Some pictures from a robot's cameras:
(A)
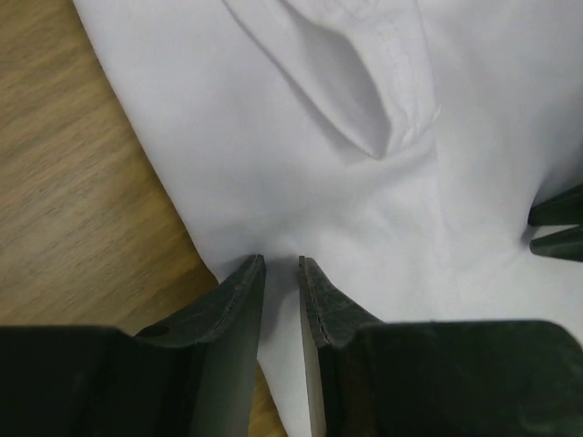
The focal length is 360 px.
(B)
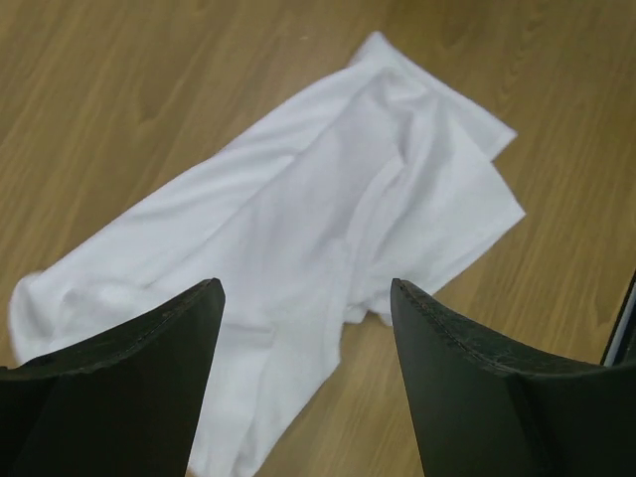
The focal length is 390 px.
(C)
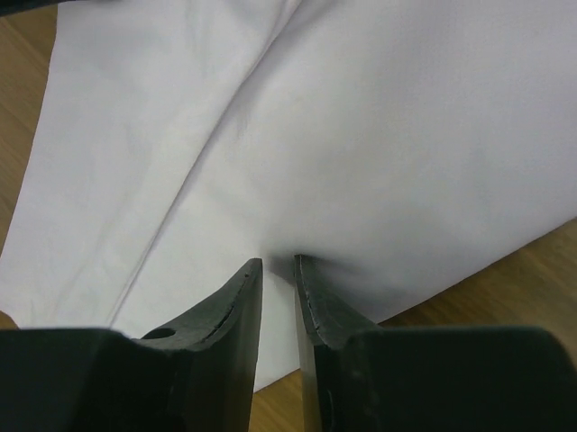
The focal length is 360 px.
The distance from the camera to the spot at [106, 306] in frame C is 0.220m.
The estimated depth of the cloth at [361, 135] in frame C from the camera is 0.120m.
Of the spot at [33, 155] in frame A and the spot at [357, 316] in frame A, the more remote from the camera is the spot at [33, 155] in frame A.
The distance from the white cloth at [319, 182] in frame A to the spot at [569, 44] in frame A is 0.152m.
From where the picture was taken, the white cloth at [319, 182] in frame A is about 0.147m away.
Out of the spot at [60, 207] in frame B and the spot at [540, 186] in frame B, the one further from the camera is the spot at [540, 186] in frame B.
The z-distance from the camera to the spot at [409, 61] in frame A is 0.145m.
